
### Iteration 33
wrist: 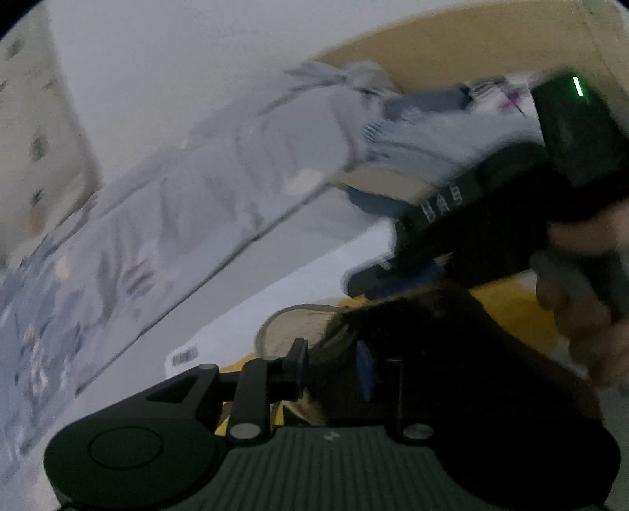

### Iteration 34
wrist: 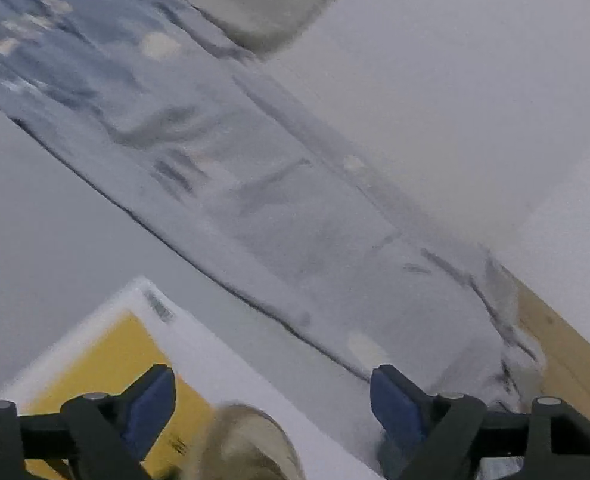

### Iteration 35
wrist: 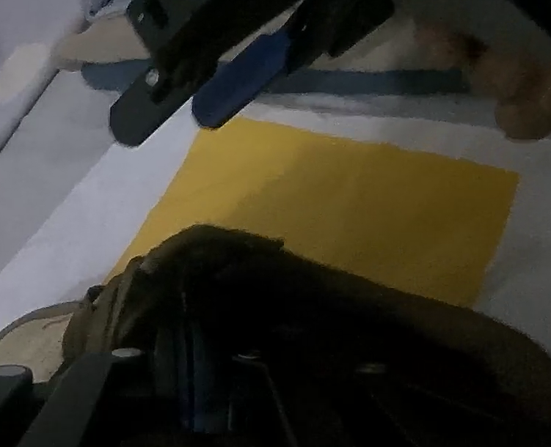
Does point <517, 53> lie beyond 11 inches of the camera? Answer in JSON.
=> {"value": false}
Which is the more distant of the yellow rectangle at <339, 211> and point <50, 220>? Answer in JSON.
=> {"value": "point <50, 220>"}
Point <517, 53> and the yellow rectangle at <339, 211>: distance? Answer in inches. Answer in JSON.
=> {"value_in": 4.8}
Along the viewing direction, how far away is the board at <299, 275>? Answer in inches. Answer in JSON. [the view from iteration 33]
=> {"value_in": 14.1}
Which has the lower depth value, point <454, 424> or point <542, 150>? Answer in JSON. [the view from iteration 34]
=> {"value": "point <454, 424>"}
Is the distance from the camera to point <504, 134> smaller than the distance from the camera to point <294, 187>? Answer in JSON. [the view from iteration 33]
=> {"value": true}
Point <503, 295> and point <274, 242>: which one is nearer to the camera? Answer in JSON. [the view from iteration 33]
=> {"value": "point <503, 295>"}
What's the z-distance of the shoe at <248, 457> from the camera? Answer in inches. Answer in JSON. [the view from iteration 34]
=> {"value_in": 9.4}
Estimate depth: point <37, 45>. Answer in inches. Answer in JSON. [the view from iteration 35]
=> {"value_in": 25.2}
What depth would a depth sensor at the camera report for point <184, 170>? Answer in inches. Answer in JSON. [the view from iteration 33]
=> {"value_in": 28.9}
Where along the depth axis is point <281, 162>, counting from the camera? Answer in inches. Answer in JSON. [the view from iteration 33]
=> {"value_in": 29.0}
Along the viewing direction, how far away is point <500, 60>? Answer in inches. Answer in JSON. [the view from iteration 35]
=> {"value_in": 5.6}
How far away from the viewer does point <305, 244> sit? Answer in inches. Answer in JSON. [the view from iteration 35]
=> {"value_in": 9.5}
